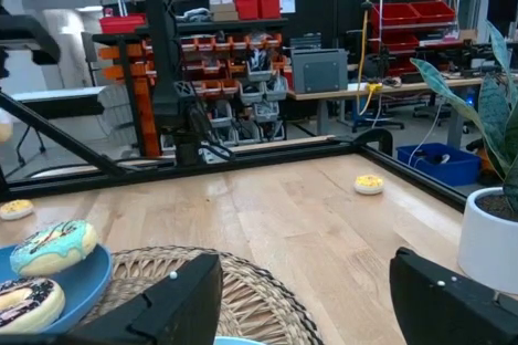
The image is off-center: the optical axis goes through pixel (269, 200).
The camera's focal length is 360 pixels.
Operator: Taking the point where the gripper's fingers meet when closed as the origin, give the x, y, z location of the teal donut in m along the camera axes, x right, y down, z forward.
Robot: (-0.229, 0.019, 0.250)
